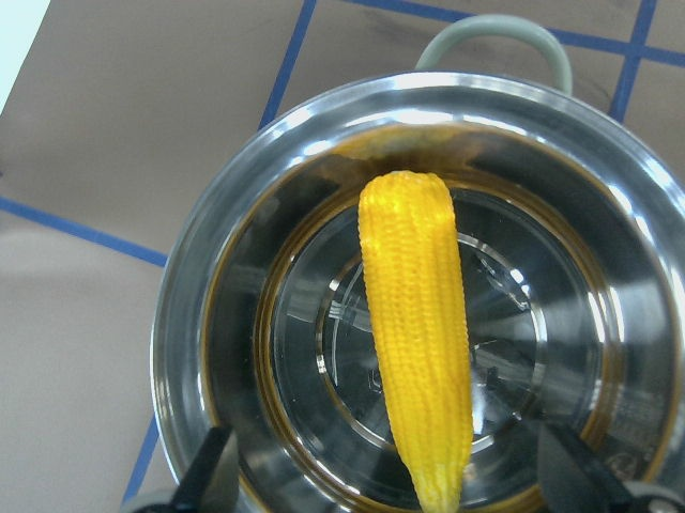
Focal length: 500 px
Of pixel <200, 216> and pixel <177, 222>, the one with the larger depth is pixel <177, 222>.
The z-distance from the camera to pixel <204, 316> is 237 millimetres.
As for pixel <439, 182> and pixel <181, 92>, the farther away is pixel <181, 92>.
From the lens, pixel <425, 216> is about 249 millimetres away.
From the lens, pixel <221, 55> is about 391 millimetres away.
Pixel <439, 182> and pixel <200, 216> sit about 122 millimetres from each other.
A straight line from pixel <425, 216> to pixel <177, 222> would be 211 millimetres long.
